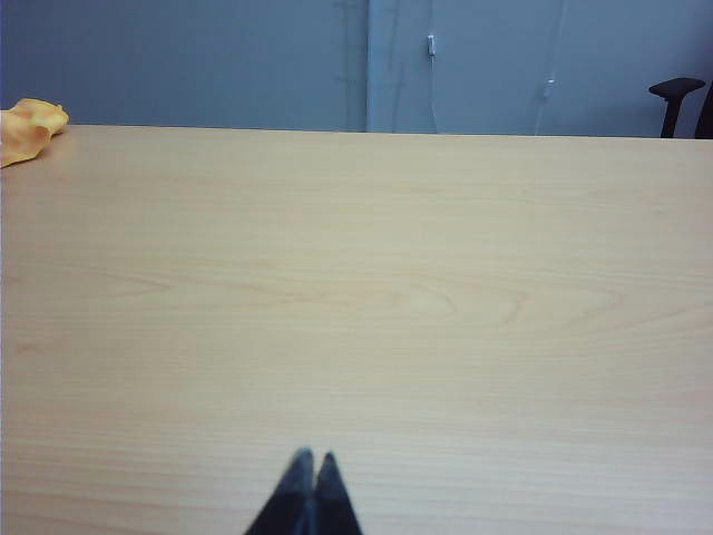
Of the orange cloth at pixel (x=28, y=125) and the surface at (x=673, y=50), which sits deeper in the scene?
The surface at (x=673, y=50).
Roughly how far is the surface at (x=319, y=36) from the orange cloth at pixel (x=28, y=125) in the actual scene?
123.4 cm.
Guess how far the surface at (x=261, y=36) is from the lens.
162.4 cm.
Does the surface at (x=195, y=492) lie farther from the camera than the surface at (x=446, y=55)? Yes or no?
No.
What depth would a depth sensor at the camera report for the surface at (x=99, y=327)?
33.3 cm.
